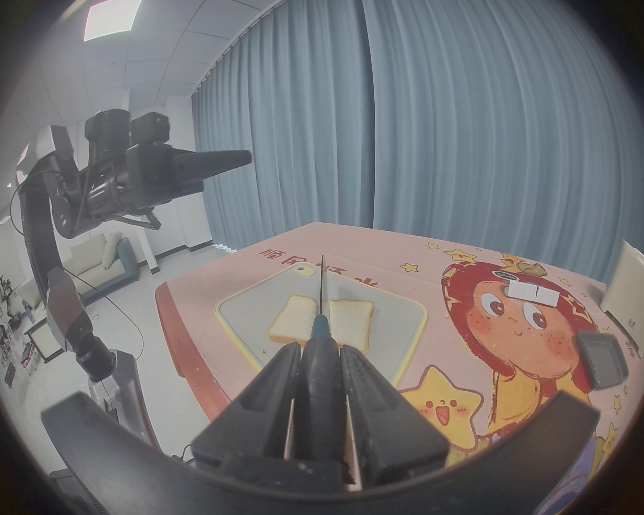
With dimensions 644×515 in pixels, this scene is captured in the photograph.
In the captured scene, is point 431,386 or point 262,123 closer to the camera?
point 431,386

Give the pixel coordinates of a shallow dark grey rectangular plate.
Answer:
(602, 359)

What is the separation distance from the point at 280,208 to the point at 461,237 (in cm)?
141.1

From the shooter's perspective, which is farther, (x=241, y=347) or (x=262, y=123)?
(x=262, y=123)

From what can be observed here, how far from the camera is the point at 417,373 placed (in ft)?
0.45

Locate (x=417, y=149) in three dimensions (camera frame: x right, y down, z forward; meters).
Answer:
(0.505, -0.571, 0.752)

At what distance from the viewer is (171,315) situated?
21.9 centimetres

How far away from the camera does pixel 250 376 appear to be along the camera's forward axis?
14.5 centimetres

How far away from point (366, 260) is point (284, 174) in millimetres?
1313

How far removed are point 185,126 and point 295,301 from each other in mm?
3539

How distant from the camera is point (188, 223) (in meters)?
2.54

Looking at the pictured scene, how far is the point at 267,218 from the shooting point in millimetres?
1721

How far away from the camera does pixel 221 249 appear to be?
268.1cm

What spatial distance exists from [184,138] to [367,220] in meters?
3.17

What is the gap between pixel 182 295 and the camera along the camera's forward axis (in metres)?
0.27

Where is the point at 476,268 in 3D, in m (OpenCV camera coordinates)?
(0.330, 0.024, 0.295)

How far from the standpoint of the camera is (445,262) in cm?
33.0

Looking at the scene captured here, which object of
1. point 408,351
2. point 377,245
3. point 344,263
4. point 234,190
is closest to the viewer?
point 408,351
